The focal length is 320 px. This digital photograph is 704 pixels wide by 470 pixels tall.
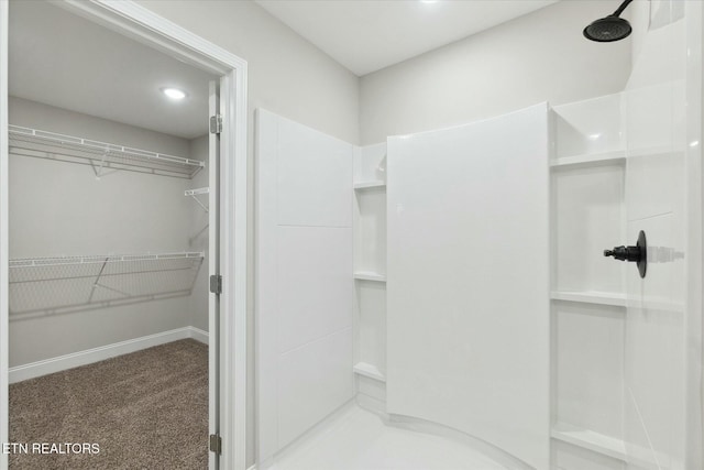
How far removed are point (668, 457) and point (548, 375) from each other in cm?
95

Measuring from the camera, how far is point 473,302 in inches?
72.4

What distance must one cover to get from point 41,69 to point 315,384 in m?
2.97

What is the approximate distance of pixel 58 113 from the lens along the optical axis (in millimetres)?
3088

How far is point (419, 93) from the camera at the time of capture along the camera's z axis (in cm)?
224

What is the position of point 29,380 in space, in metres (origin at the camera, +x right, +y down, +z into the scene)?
(-2.90, 1.30, 2.90)

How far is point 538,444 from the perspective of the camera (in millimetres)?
1624

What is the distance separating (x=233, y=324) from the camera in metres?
1.58

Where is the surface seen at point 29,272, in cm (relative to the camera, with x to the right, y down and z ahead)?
(-295, 34, 296)

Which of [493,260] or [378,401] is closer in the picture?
[493,260]

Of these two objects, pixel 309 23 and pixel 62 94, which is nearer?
pixel 309 23

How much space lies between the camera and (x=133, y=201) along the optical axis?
143 inches

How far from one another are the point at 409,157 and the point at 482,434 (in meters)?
1.67

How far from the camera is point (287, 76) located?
191 centimetres

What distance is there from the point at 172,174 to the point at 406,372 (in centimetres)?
355

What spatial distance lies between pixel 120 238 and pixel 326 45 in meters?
3.04

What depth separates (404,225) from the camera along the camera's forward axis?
6.82ft

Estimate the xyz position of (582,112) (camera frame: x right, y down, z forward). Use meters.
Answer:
(1.15, -0.61, 1.61)

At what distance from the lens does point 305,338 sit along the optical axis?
1955 millimetres

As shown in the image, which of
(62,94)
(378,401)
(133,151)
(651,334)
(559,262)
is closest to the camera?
(651,334)

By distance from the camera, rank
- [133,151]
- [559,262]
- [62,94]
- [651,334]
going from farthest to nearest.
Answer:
[133,151], [62,94], [559,262], [651,334]

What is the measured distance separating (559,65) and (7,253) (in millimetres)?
2467

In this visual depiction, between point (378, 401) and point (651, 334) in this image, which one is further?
point (378, 401)
